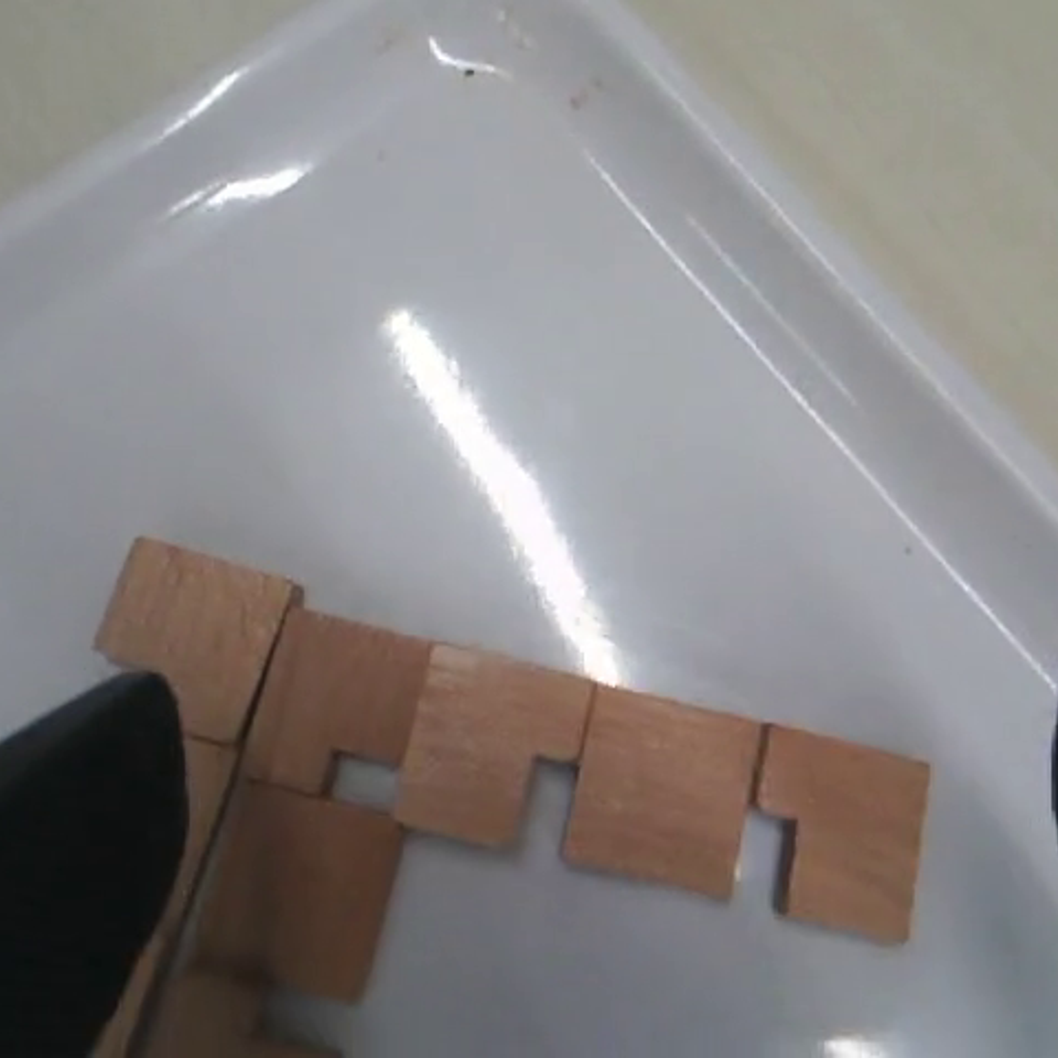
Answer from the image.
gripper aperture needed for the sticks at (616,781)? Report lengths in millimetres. 25
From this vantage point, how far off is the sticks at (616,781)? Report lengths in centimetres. 16.0
